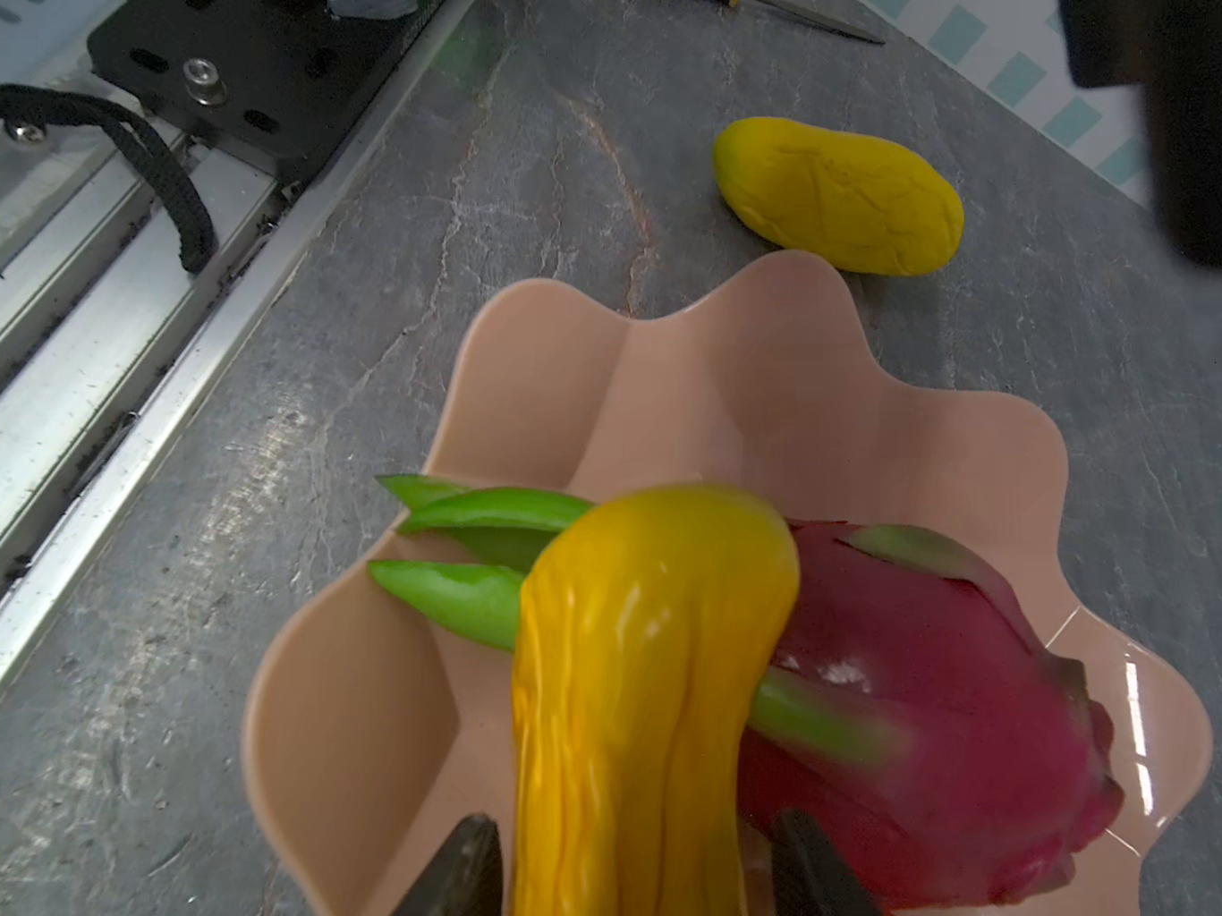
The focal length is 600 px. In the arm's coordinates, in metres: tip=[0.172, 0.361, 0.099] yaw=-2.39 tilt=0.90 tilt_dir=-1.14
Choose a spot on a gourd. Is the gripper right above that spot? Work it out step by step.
Gourd: pixel (630, 743)
Where the gripper would land: (630, 854)
Error right in the picture ≈ -0.007 m
Error up in the picture ≈ 0.015 m
Picture right, in the arm's axes = (cos(yaw), sin(yaw)) = (cos(-2.39), sin(-2.39)) = (-0.731, -0.683)
Picture up, in the arm's axes = (-sin(yaw), cos(yaw)) = (0.683, -0.731)
Move = error right × picture right + error up × picture up = -0.007 × (-0.731, -0.683) + 0.015 × (0.683, -0.731) = (0.015, -0.006) m
Target = tip + move = (0.172, 0.361) + (0.015, -0.006) = (0.187, 0.355) m
Distance to move = √(0.015² + (-0.006)²) = 0.016 m
Lined up (within 0.02 m)? 0.016 < 0.02, so yes
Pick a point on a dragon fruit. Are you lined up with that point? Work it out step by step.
Dragon fruit: pixel (927, 708)
Where the gripper would land: (630, 854)
Error right in the picture ≈ 0.065 m
Error up in the picture ≈ 0.023 m
Picture right, in the arm's axes = (cos(yaw), sin(yaw)) = (cos(-2.39), sin(-2.39)) = (-0.731, -0.683)
Picture up, in the arm's axes = (-sin(yaw), cos(yaw)) = (0.683, -0.731)
Move = error right × picture right + error up × picture up = 0.065 × (-0.731, -0.683) + 0.023 × (0.683, -0.731) = (-0.032, -0.061) m
Target = tip + move = (0.172, 0.361) + (-0.032, -0.061) = (0.140, 0.300) m
Distance to move = √((-0.032)² + (-0.061)²) = 0.069 m
Lined up (within 0.02 m)? 0.069 ≥ 0.02, so no
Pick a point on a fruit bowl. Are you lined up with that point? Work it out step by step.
Fruit bowl: pixel (721, 390)
Where the gripper would land: (630, 854)
Error right in the picture ≈ 0.050 m
Error up in the picture ≈ 0.118 m
Picture right, in the arm's axes = (cos(yaw), sin(yaw)) = (cos(-2.39), sin(-2.39)) = (-0.731, -0.683)
Picture up, in the arm's axes = (-sin(yaw), cos(yaw)) = (0.683, -0.731)
Move = error right × picture right + error up × picture up = 0.050 × (-0.731, -0.683) + 0.118 × (0.683, -0.731) = (0.044, -0.120) m
Target = tip + move = (0.172, 0.361) + (0.044, -0.120) = (0.216, 0.241) m
Distance to move = √(0.044² + (-0.120)²) = 0.128 m
Lined up (within 0.02 m)? 0.128 ≥ 0.02, so no
